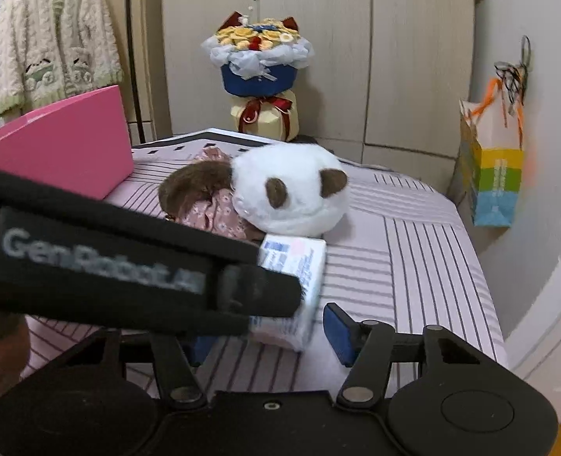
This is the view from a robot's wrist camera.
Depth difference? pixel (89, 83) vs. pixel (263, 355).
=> around 71.6 cm
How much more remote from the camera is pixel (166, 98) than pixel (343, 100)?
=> around 29.1 cm
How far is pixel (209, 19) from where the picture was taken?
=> around 77.1 cm
